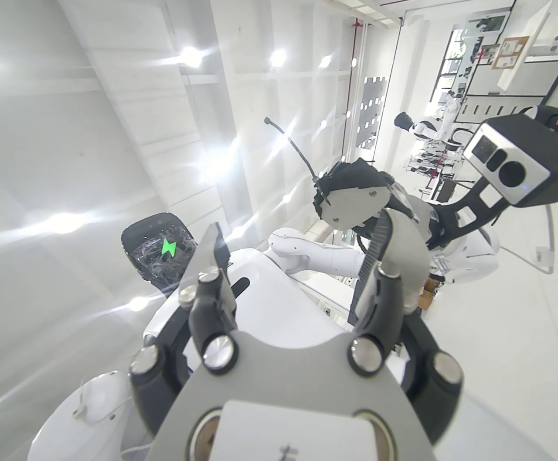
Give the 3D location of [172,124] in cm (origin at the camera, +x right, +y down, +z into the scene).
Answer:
(-258.8, -191.3, 408.2)

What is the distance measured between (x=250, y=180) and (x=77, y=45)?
373.5 centimetres

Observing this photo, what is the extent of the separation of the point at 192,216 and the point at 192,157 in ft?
5.238

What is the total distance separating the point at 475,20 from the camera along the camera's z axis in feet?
15.552

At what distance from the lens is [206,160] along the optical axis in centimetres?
479.8

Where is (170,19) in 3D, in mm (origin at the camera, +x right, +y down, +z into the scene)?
(-2292, -3591, 3554)

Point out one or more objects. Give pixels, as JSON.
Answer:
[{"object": "zip tie", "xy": [297, 153]}]

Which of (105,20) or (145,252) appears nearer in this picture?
(145,252)

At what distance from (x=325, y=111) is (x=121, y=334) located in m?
8.168

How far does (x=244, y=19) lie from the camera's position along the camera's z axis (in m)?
4.162

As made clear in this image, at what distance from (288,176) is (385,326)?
634.6 centimetres

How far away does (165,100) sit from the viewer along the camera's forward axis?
12.677ft

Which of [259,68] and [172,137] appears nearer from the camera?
[172,137]

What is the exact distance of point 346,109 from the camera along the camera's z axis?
749.7 centimetres

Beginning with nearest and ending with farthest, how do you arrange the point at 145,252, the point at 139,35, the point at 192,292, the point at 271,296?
1. the point at 192,292
2. the point at 271,296
3. the point at 145,252
4. the point at 139,35

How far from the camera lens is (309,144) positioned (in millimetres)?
6647

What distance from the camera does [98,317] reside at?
3823mm

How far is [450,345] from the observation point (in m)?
2.320
